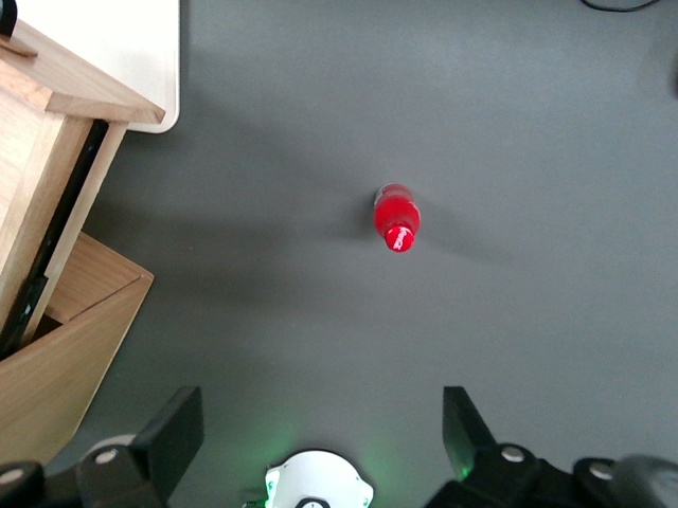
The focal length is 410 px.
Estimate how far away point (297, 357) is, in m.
0.655
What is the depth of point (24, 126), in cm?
29.1
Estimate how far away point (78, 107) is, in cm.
28.5
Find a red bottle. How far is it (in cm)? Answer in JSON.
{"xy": [397, 221], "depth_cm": 40.5}
